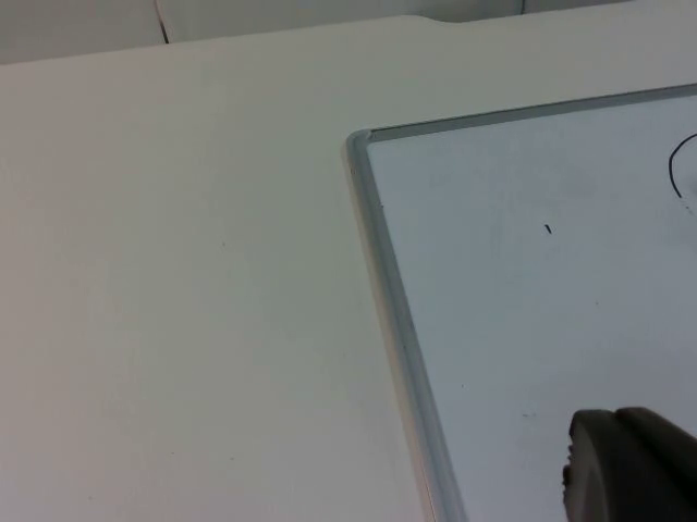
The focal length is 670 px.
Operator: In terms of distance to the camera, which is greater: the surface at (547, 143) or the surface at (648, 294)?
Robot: It's the surface at (547, 143).
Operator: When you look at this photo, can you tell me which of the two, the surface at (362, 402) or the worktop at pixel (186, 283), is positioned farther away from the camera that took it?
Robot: The worktop at pixel (186, 283), by depth.
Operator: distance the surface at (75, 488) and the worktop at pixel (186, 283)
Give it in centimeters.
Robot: Close to 16.0cm.
